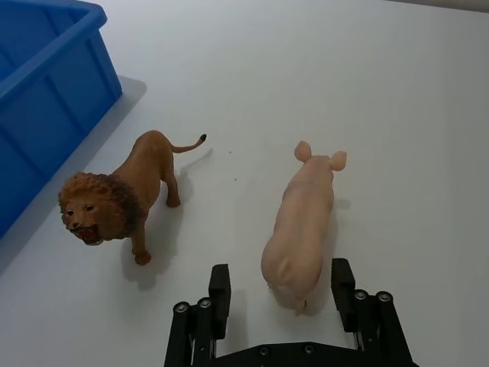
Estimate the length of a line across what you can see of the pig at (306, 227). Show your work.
Real size ≈ 2.8 cm
Edge pixels: (275, 220), (328, 233)
Size in the image = √((328 - 275)² + (233 - 220)²) = 55 px
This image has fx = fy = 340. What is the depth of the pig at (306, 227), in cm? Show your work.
Distance = focal length · real size / size in the image = 340 · 2.8 / 55 = 17.3 cm
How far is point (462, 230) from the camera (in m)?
0.217
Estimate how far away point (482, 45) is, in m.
0.346
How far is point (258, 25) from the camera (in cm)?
37.4
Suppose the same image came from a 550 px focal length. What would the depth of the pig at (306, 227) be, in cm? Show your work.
Distance = focal length · real size / size in the image = 550 · 2.8 / 55 = 28.0 cm
